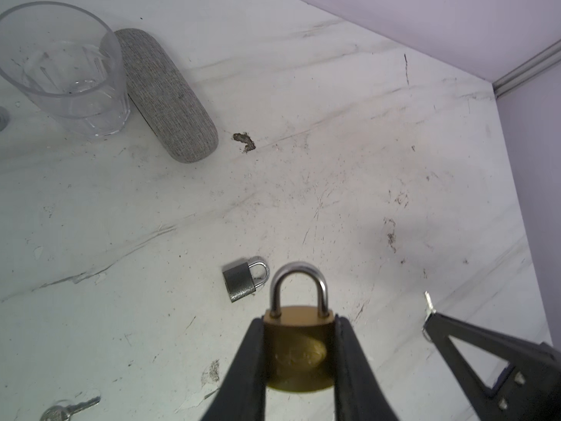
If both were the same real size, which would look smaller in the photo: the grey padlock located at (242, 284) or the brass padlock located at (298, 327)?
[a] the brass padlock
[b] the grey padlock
b
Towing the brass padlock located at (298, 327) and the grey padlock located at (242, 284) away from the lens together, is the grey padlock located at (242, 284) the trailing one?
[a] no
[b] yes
a
